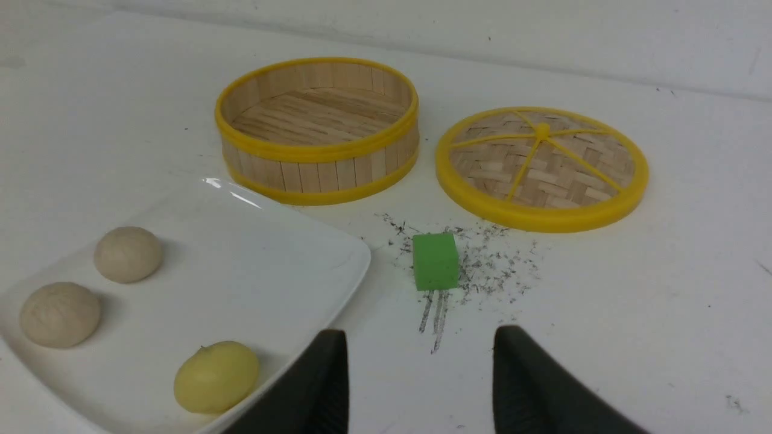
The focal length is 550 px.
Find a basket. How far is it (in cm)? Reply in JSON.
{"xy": [317, 115], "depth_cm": 64.2}
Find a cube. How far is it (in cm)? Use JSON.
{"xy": [435, 254], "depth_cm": 44.7}
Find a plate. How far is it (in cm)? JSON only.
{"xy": [256, 281], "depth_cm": 46.5}
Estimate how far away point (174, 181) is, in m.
0.592
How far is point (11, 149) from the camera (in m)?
0.645
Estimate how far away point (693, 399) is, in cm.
37.8
